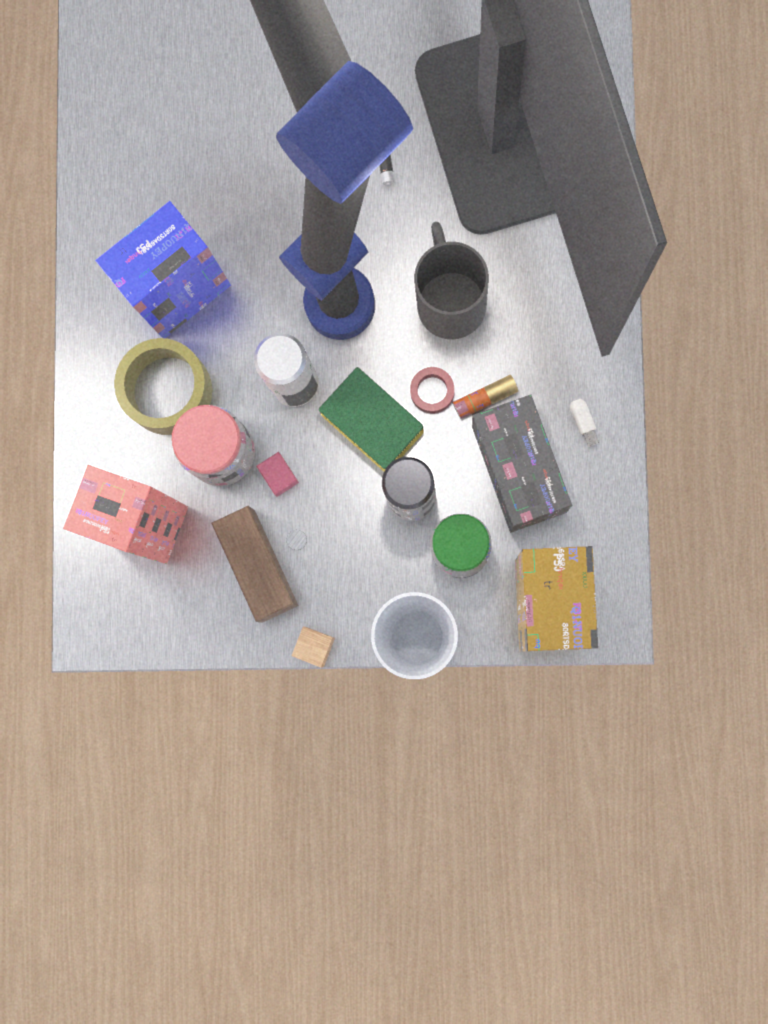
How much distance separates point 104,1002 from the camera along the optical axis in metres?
2.132

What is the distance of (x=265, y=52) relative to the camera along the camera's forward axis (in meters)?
1.551

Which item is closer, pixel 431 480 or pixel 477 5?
pixel 431 480

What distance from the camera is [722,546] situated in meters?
2.153

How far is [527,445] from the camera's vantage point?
1.410 m

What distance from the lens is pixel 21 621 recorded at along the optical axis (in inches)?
86.57

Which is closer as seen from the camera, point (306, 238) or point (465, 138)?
point (306, 238)

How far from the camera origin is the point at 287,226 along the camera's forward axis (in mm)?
1529

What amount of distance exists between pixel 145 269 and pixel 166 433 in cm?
20.0

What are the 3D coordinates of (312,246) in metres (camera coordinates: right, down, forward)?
(-0.061, -0.226, 1.169)

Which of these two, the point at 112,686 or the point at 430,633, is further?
the point at 112,686

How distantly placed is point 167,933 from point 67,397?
0.996 meters

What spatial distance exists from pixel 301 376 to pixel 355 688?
878mm

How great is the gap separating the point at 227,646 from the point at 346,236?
53.9cm

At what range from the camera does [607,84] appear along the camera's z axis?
0.996 m

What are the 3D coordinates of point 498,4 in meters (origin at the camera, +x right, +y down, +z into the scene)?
(0.104, -0.463, 1.251)

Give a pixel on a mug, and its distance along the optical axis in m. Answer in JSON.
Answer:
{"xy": [451, 287], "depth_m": 1.508}

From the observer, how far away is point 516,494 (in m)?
1.406
